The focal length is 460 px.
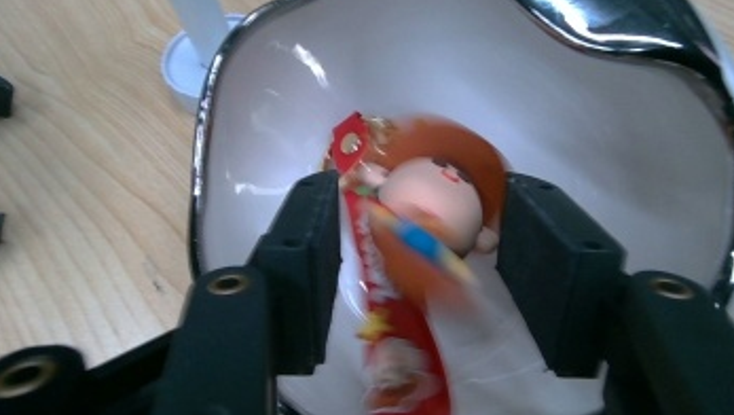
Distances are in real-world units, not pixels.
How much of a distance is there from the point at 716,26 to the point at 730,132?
206mm

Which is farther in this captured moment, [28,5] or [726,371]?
[28,5]

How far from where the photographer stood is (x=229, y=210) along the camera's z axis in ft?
0.43

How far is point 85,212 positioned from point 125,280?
43mm

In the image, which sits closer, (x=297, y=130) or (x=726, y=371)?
(x=726, y=371)

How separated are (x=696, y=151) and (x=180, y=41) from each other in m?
0.23

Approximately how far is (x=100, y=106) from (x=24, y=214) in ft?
0.21

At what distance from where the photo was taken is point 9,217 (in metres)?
0.22

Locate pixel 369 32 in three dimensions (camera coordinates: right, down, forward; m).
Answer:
(0.001, -0.055, 0.143)

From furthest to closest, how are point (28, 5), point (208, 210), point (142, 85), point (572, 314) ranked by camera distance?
point (28, 5) → point (142, 85) → point (208, 210) → point (572, 314)

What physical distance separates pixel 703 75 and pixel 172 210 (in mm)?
197

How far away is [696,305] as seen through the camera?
0.06 m

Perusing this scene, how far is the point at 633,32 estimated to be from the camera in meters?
0.07

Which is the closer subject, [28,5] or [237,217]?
[237,217]

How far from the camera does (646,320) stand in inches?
2.37

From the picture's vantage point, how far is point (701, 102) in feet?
0.25

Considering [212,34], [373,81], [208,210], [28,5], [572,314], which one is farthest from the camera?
[28,5]

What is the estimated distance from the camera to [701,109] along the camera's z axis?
0.252 ft

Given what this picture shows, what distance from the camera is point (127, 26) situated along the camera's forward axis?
27.0 centimetres

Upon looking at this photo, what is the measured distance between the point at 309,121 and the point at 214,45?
0.09 metres

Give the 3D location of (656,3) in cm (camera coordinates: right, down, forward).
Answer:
(5.0, -3.5, 7.5)

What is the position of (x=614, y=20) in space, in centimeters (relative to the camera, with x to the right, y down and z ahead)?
(4.2, -3.2, 7.6)

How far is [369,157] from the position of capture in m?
0.16
